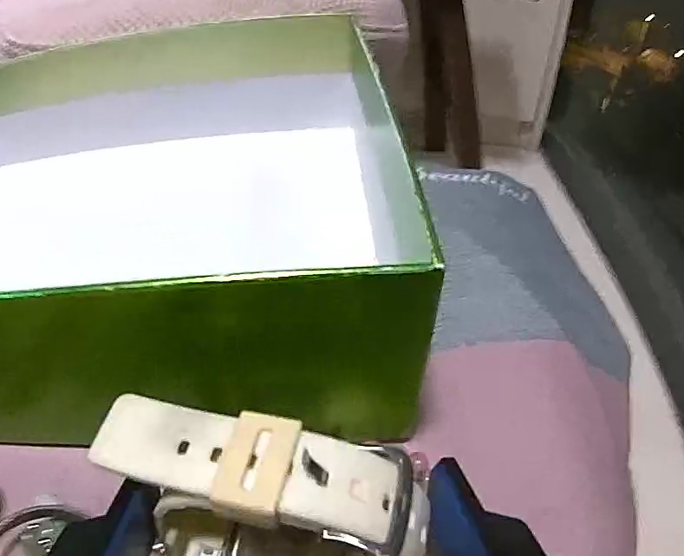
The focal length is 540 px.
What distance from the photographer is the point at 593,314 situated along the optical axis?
8.88 inches

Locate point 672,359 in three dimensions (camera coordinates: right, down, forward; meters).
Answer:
(0.518, 0.111, 0.712)

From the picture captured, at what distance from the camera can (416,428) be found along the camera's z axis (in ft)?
0.543

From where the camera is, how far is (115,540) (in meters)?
0.081

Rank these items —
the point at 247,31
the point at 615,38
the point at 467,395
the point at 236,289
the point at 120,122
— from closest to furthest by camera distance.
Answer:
1. the point at 236,289
2. the point at 467,395
3. the point at 247,31
4. the point at 120,122
5. the point at 615,38

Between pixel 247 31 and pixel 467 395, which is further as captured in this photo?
pixel 247 31

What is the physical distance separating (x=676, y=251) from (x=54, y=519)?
0.872 meters

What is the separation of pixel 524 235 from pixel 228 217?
0.139 metres

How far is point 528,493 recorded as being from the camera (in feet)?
0.483

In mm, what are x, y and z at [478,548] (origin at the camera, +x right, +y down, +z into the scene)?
(25, 47, 85)

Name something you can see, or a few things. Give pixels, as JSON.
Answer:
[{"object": "white watch", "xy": [296, 536]}]

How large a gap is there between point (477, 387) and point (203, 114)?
8.27 inches

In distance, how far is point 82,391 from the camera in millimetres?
133

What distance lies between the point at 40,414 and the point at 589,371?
191 millimetres

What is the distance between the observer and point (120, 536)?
0.083m

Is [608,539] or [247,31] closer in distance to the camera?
[608,539]

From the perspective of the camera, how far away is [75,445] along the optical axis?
155 mm

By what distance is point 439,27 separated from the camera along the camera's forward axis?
0.762m
